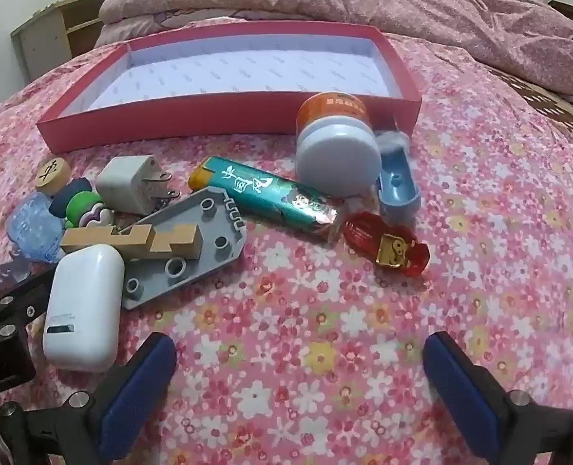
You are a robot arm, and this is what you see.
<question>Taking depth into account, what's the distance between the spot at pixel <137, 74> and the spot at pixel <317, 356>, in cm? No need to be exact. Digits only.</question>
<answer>31</answer>
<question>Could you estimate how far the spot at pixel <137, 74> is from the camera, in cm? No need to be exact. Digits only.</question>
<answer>25</answer>
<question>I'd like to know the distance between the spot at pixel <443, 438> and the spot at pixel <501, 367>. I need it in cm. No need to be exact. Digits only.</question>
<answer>4</answer>
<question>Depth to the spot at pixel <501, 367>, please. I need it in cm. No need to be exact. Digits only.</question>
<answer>9</answer>
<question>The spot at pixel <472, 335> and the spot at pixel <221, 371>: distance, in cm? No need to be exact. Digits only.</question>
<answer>11</answer>
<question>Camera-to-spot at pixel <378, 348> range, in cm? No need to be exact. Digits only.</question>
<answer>11</answer>
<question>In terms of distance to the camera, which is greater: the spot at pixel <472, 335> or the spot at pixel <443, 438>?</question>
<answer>spot at pixel <472, 335></answer>
